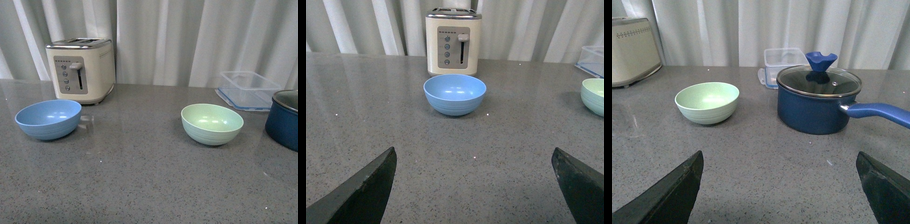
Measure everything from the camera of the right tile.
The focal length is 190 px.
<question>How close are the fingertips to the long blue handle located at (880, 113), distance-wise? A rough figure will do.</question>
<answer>around 9in</answer>
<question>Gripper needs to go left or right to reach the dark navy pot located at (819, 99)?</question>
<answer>right</answer>
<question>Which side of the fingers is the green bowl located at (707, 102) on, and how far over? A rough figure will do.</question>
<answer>5in left</answer>
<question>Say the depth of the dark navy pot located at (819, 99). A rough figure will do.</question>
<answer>around 12in</answer>
